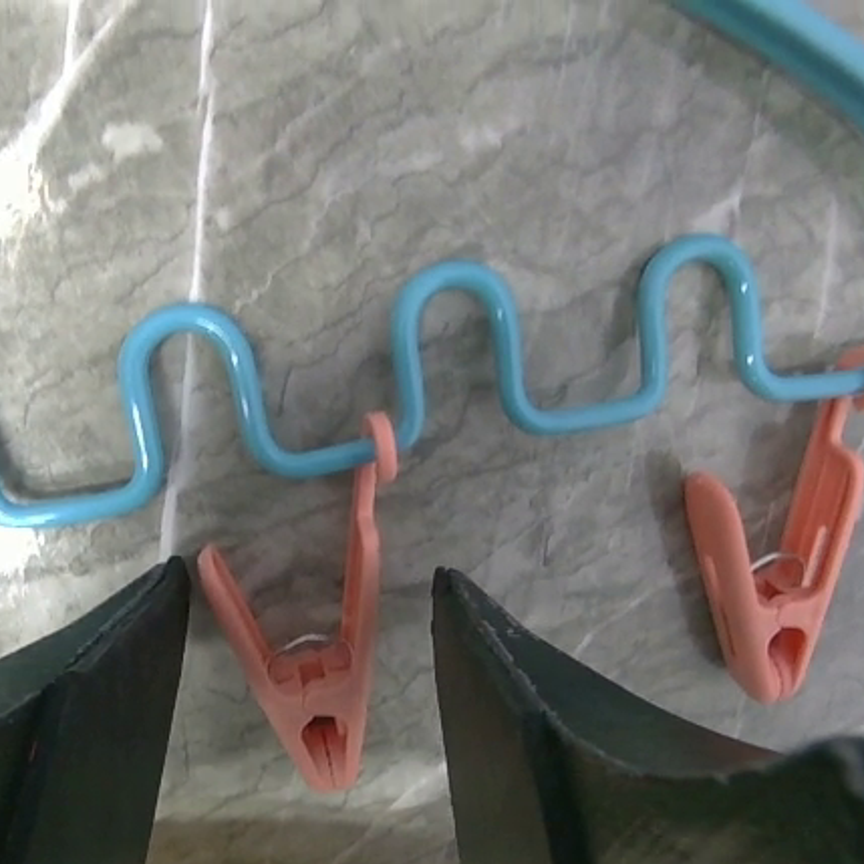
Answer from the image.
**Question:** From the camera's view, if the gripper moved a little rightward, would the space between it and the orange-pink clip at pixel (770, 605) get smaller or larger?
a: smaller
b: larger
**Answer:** a

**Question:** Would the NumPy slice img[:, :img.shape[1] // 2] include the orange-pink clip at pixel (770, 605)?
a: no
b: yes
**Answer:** a

